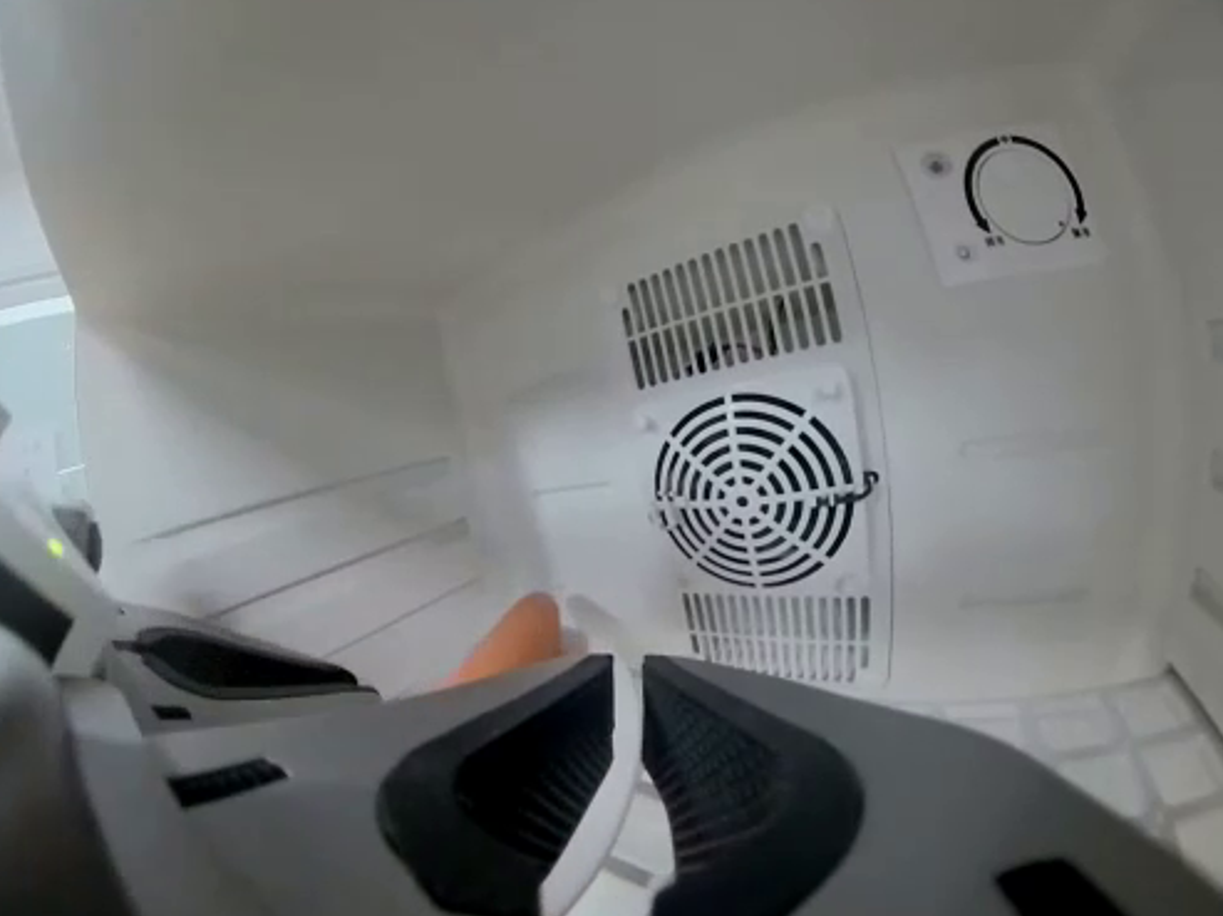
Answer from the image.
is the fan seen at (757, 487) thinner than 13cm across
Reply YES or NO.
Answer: YES
